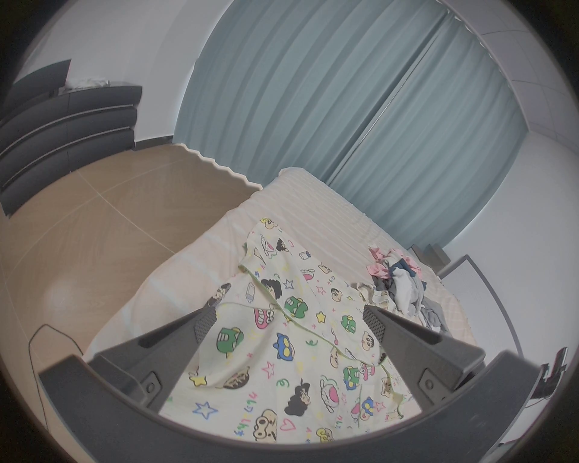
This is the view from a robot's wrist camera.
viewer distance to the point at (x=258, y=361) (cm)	17
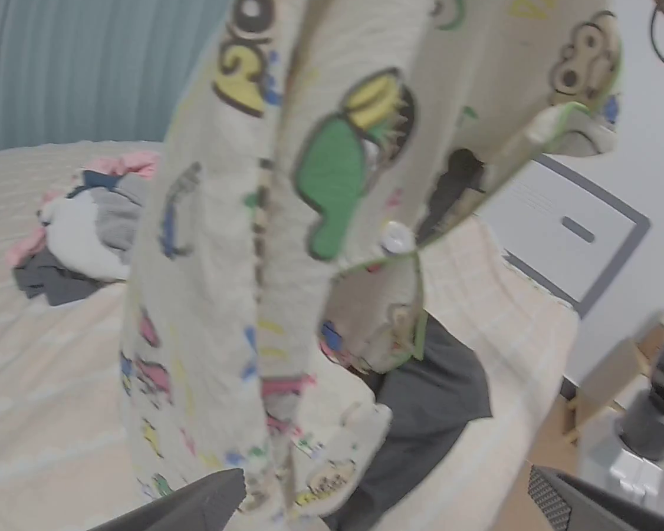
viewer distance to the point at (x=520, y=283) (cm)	89
